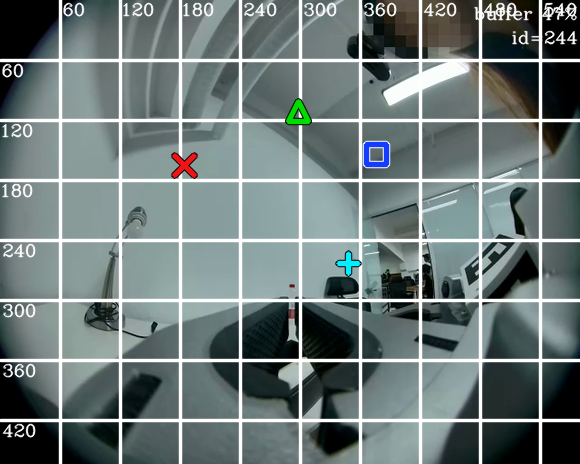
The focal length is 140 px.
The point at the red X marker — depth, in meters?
Around 0.63 meters
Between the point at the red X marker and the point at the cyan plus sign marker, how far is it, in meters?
Around 1.84 meters
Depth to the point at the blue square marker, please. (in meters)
Around 2.49 meters
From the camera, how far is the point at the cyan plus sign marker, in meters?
Around 1.62 meters
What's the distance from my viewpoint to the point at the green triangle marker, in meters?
Around 1.72 meters
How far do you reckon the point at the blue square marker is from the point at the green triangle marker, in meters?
Around 1.92 meters
